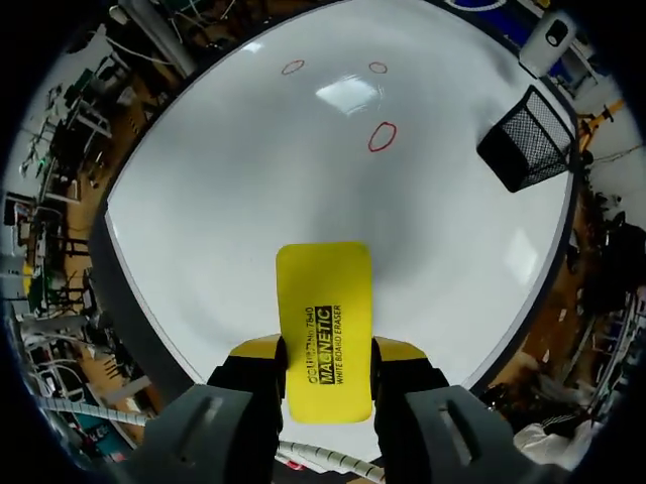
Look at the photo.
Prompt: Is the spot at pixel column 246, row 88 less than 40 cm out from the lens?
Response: Yes

